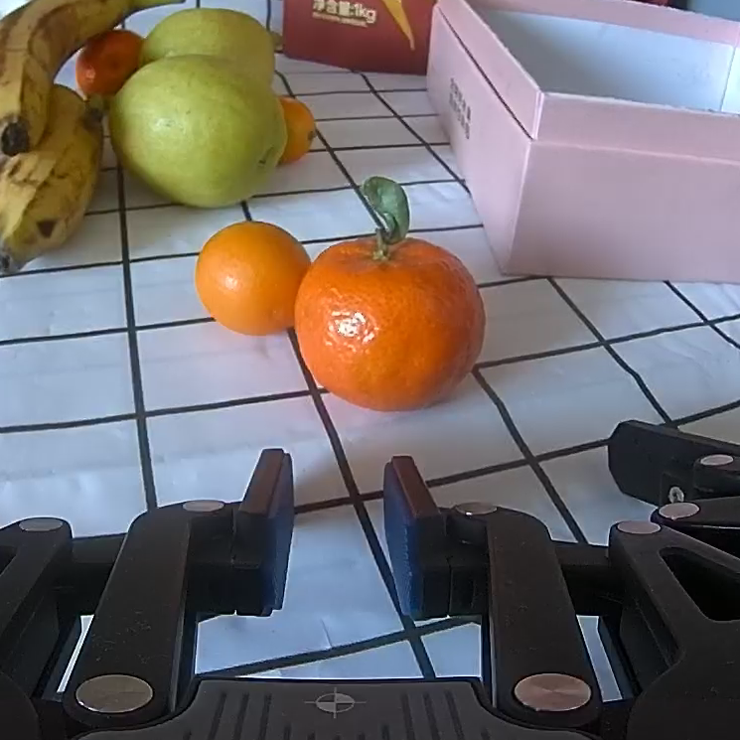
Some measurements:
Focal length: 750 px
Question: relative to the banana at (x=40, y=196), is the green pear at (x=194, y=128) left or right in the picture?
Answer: right

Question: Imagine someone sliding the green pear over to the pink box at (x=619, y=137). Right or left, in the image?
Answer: right

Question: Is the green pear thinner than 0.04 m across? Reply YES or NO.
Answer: NO

